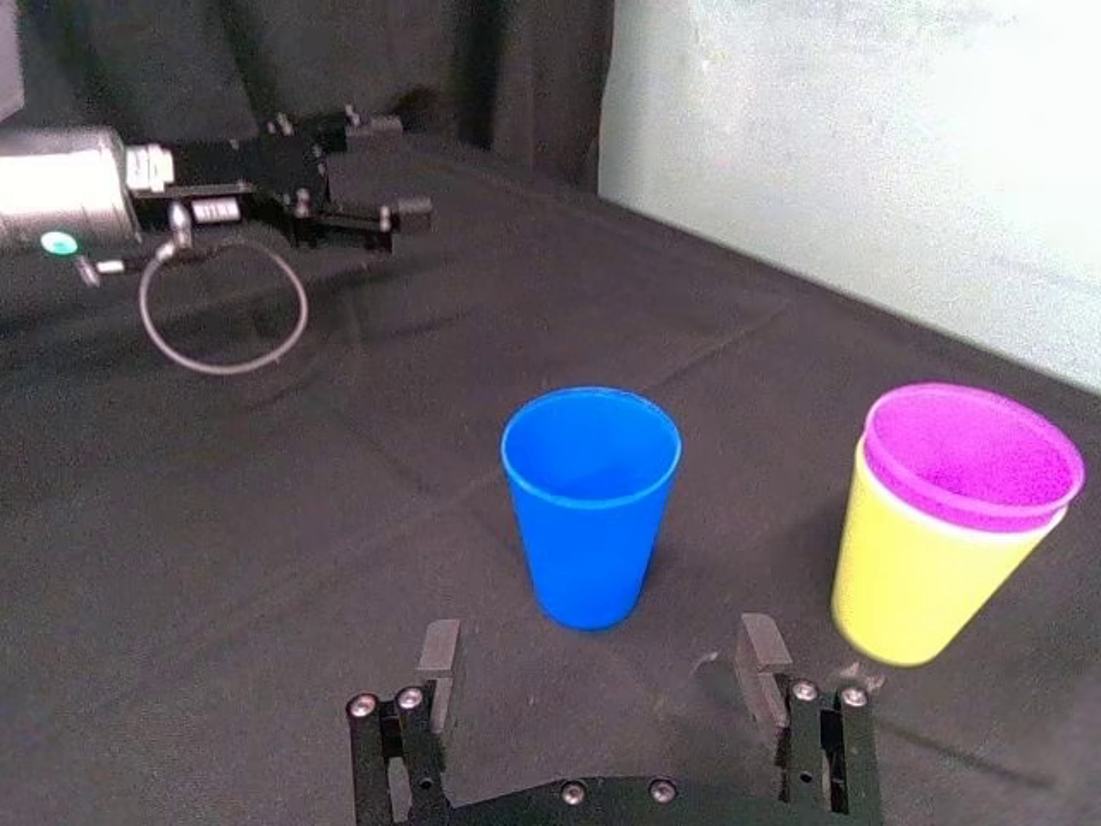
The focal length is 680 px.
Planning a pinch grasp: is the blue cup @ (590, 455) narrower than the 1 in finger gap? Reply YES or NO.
NO

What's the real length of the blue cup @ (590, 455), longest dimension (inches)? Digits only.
3.6

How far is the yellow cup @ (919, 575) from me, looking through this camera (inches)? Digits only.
8.8

